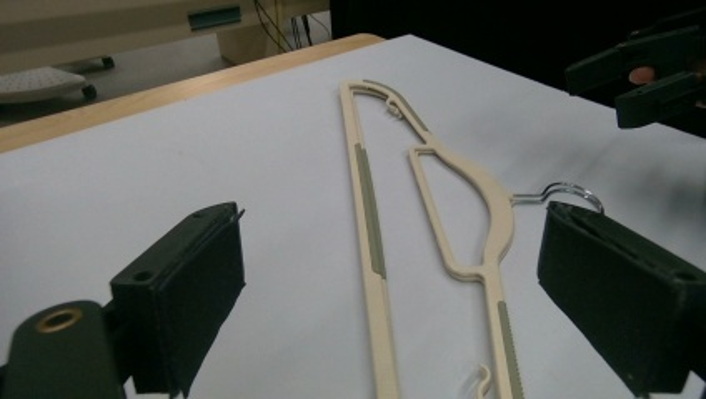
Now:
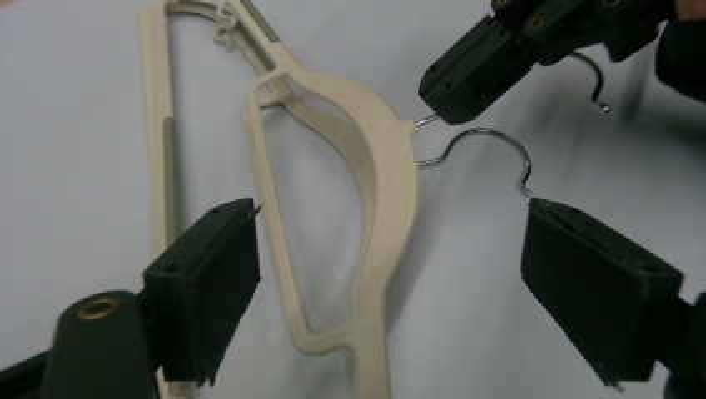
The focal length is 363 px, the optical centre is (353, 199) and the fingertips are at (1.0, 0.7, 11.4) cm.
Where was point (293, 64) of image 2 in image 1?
[437, 145]
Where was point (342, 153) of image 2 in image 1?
[475, 187]
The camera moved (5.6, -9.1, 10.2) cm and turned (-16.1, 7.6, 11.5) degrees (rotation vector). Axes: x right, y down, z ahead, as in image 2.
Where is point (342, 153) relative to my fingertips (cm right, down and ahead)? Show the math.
Match in image 1: (475, 187)
Lens distortion: small
Without the rotation = (475, 187) rotated by (16.1, -7.6, -11.5) degrees = (414, 63)
Shift in y = 63 - 153 = -90 px
Pixels from centre = 63 - 199 = -136 px
Depth = (focal length × move down - pixels from centre × move ahead) / shift = (363 × (-9.1) - (-136) × 10.2) / (-90) = (-3303.3 - (-1387.2)) / (-90) = -1916.1 / (-90) = 21.3 cm
Right of the camera = (x - centre x) × depth / focal length = (342 - 353) × 21.3 / 363 = -0.6 cm
Down from the camera = (y - centre y) × depth / focal length = (153 - 199) × 21.3 / 363 = -2.7 cm
From the fingertips = (right, down, depth) - fingertips = (-0.6, -2.7, 21.3) - (1.0, 0.7, 11.4) = (-1.6, -3.4, 9.9) cm
Would closing now pinch that exact spot? no
